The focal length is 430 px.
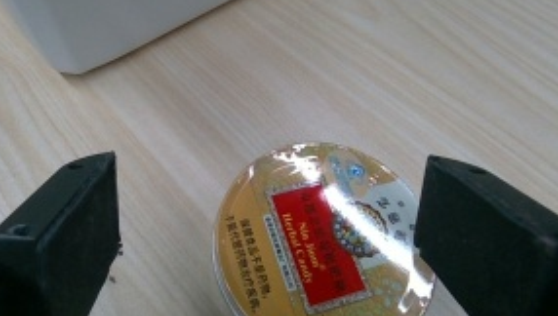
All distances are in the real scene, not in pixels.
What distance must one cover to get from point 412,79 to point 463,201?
0.428ft

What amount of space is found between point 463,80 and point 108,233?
182mm

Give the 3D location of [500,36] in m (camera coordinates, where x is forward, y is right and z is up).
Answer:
(0.227, 0.111, 0.062)

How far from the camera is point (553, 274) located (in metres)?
0.07

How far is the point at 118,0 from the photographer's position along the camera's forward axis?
0.515 ft

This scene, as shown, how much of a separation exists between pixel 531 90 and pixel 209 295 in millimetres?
175

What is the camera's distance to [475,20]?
0.756 ft

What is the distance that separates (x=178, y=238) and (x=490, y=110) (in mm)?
150

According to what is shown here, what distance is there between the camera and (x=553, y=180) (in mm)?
191

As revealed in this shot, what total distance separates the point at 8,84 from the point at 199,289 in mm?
124

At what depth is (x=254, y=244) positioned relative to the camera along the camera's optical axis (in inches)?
5.35

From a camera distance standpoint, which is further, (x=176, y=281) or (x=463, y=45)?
(x=463, y=45)

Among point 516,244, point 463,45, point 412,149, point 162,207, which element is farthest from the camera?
point 463,45

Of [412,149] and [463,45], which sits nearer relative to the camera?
[412,149]

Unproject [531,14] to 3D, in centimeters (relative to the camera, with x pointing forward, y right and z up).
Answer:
(23.7, 13.1, 7.6)

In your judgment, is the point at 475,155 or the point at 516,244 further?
the point at 475,155

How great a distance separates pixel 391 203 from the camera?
14.9 cm

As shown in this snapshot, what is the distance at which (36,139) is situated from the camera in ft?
0.54

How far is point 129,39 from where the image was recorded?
17.9cm

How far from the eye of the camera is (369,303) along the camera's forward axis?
0.13m

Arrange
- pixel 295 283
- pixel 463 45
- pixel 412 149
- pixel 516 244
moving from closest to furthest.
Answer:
pixel 516 244 < pixel 295 283 < pixel 412 149 < pixel 463 45

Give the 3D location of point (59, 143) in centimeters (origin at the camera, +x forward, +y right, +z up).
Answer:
(16.6, -9.1, 0.6)
